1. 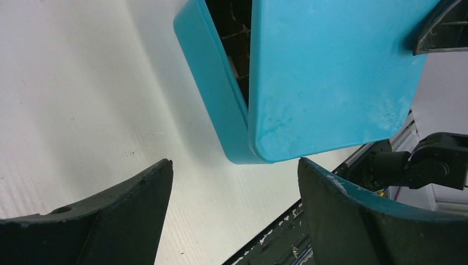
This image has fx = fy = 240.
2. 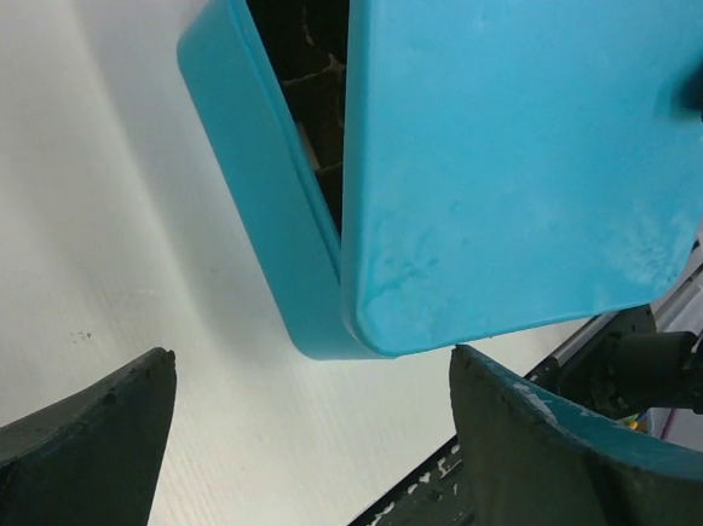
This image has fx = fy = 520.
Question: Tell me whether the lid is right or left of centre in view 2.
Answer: right

